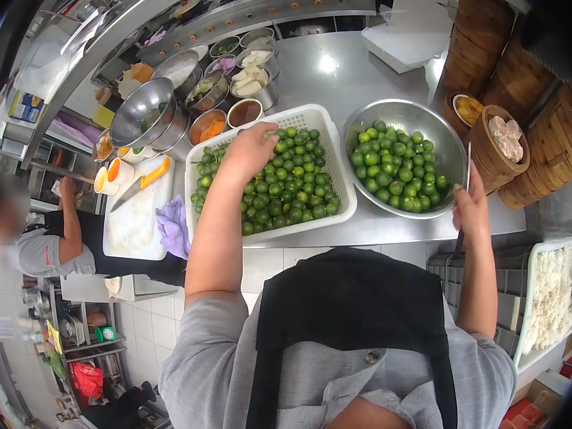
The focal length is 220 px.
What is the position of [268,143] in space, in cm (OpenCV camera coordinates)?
(-2.7, -11.6, 34.4)

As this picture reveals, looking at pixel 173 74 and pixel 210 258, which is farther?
pixel 173 74

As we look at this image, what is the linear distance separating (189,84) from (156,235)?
18.57 inches

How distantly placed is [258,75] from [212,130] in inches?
8.04

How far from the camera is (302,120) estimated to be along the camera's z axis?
1.547 feet

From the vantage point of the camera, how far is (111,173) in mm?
611

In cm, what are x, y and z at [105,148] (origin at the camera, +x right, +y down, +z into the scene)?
(-73.4, -28.5, 64.8)

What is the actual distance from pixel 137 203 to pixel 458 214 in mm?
874

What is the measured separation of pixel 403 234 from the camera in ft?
1.440

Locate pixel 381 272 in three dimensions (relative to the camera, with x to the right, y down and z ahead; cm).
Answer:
(12.1, 7.1, 25.3)

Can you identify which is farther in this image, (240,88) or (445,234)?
(240,88)

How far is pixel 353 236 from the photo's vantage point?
46.6 cm

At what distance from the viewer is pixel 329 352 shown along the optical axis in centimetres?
17.0

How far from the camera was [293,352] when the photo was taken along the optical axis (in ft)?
0.561

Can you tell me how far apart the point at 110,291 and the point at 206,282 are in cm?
144.0

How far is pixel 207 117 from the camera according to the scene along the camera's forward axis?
55.3 cm

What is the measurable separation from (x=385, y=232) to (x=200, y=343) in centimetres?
41.1

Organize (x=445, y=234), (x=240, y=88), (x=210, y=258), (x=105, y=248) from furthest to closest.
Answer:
(x=105, y=248), (x=240, y=88), (x=445, y=234), (x=210, y=258)

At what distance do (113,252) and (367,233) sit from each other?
83.5 cm

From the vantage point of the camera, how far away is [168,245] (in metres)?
0.561

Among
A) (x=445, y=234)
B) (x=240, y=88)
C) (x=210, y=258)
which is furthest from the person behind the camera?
(x=240, y=88)

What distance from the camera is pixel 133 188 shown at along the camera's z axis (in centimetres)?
65.3
